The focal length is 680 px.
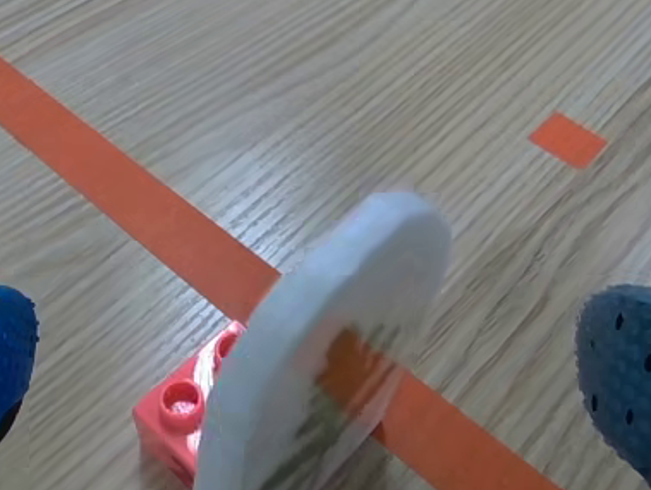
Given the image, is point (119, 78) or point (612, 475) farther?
point (119, 78)

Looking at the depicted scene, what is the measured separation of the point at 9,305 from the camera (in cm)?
9.9

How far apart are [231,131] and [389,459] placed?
0.113 metres

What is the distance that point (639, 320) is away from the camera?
9.8 centimetres

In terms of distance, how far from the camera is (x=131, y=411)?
0.497 ft

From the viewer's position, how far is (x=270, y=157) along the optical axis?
0.208 metres

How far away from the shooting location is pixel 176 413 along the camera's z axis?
0.435 feet

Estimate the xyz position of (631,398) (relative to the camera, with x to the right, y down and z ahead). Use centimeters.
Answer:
(4.4, 2.2, 10.0)

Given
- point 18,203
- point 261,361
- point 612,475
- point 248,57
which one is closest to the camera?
point 261,361

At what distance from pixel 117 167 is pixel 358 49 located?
9.9 cm

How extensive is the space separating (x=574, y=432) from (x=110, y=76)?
17.7 cm

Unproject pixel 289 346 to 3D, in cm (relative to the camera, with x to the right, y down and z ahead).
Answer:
(-0.5, 1.3, 8.3)

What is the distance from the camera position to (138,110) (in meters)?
0.215

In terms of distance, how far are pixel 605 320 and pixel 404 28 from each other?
176 millimetres

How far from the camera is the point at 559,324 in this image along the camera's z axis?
181mm

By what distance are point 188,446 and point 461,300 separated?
0.278 feet

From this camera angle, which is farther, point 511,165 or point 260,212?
point 511,165

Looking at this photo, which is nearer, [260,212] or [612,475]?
[612,475]

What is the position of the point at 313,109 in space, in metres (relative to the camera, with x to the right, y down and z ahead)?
(-0.004, -0.044, 0.224)

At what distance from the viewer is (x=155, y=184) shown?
0.196 metres

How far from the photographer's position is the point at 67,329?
16.3 centimetres

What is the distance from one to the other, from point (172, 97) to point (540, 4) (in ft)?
0.490

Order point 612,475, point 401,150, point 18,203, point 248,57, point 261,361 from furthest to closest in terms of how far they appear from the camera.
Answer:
point 248,57
point 401,150
point 18,203
point 612,475
point 261,361
